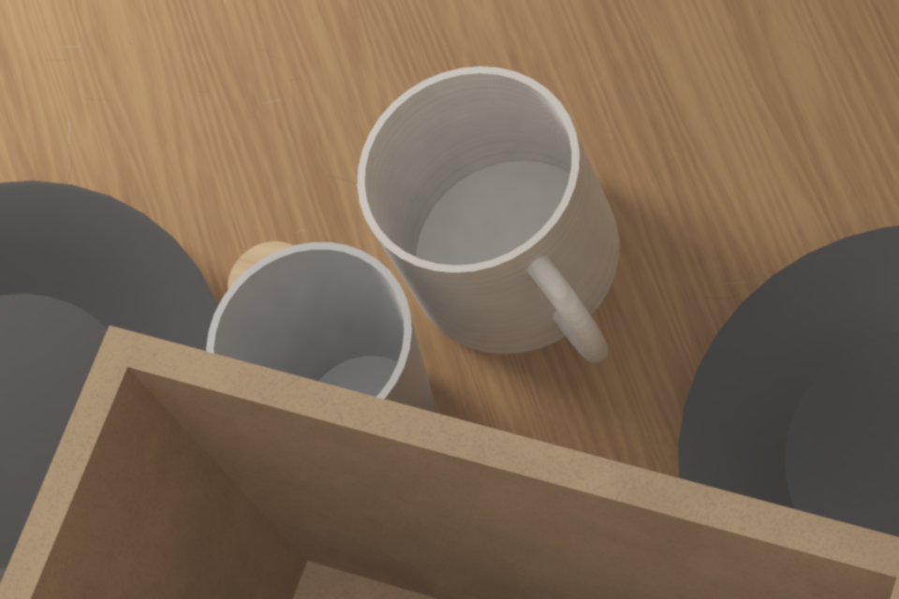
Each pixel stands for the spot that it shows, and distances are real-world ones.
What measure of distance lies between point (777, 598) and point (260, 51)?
433 mm

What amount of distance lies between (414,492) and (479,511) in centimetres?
2.5

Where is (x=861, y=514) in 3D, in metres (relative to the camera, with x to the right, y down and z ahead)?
(0.163, 0.085, 1.095)

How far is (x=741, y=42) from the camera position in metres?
1.196

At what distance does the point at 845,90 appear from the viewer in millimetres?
1175

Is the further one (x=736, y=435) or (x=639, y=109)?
(x=639, y=109)

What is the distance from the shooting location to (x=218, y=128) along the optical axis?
1.244m

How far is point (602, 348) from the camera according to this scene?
1102mm

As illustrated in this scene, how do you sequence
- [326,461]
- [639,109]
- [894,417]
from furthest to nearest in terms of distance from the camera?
1. [639,109]
2. [894,417]
3. [326,461]

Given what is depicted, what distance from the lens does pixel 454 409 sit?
1161 mm

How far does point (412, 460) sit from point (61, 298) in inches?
13.17

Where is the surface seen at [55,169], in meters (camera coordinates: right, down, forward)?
(-0.179, -0.059, 1.256)

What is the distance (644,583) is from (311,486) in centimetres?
13.1

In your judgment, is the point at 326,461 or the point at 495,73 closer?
the point at 326,461

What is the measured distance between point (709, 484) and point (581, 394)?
0.074 m

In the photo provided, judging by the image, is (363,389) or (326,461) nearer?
(326,461)

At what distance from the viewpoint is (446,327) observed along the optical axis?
3.804 ft

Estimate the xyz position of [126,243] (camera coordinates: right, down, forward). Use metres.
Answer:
(-0.141, -0.024, 1.212)

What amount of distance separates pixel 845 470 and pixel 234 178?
309 millimetres

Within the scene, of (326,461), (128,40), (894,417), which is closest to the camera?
(326,461)

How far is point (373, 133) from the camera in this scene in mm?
1123

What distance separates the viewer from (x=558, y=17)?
48.17 inches

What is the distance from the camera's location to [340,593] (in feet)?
3.730
